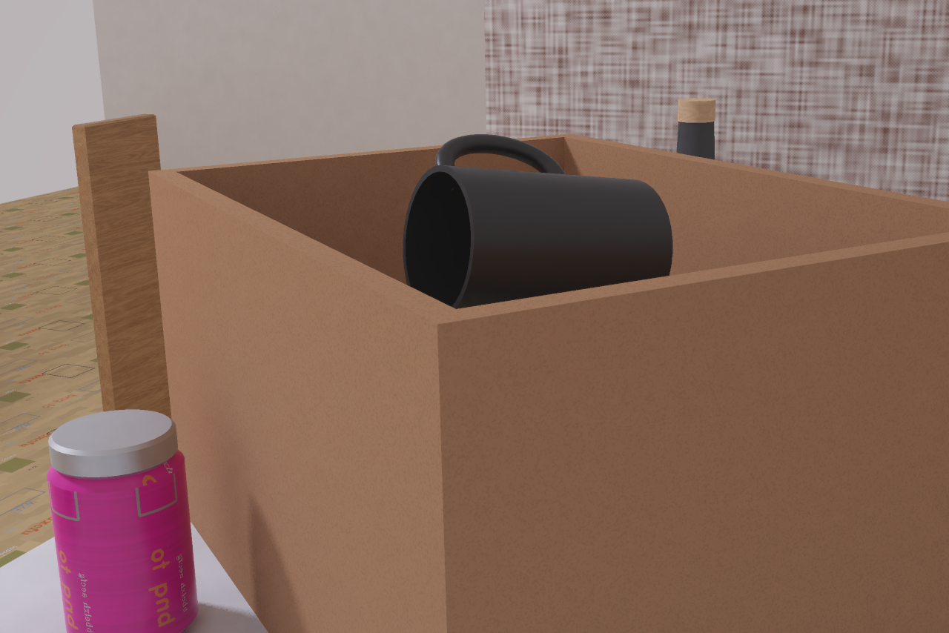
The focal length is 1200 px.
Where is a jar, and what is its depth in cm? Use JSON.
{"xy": [122, 524], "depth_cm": 58.6}
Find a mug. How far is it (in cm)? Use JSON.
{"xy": [527, 228], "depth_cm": 54.9}
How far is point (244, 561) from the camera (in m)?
0.65
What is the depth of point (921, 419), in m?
0.50
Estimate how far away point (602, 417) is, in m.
0.42
